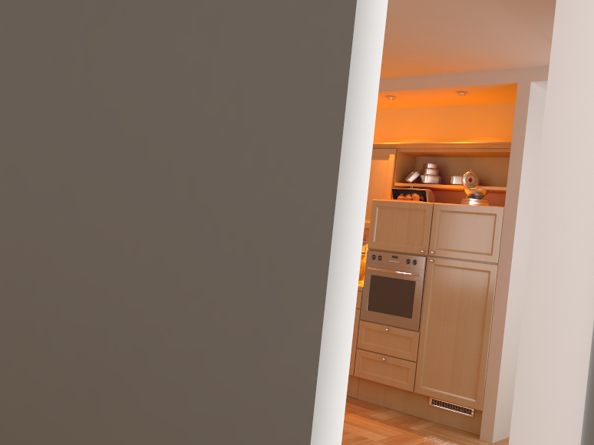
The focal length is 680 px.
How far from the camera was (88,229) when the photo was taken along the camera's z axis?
194cm

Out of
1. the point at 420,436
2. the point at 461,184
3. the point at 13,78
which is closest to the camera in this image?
the point at 13,78

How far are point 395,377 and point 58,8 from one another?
4.06 metres

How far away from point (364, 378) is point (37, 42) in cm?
409

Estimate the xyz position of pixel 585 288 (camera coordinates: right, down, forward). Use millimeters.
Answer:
(974, 221, 2247)

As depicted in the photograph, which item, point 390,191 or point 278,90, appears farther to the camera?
point 390,191

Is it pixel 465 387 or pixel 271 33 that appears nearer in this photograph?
pixel 271 33

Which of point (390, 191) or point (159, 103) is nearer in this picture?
point (159, 103)

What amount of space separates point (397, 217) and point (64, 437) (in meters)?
3.92

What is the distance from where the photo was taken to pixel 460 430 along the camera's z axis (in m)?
5.03

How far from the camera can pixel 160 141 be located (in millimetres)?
1742

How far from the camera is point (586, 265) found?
2.25 metres

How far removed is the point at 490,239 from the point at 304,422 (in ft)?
12.7

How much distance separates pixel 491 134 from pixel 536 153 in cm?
73

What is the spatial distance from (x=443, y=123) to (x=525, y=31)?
1927 millimetres

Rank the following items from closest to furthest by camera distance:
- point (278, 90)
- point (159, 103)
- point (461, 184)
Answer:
point (278, 90), point (159, 103), point (461, 184)

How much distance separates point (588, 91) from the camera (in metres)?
2.30

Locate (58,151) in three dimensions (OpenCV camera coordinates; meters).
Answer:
(-0.71, -0.21, 2.08)

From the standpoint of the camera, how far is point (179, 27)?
1722mm

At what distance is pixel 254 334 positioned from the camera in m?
1.46

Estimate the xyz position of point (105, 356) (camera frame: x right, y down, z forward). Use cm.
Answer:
(-51, 36, 183)

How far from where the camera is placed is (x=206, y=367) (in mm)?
1556

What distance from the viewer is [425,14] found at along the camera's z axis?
3971 mm
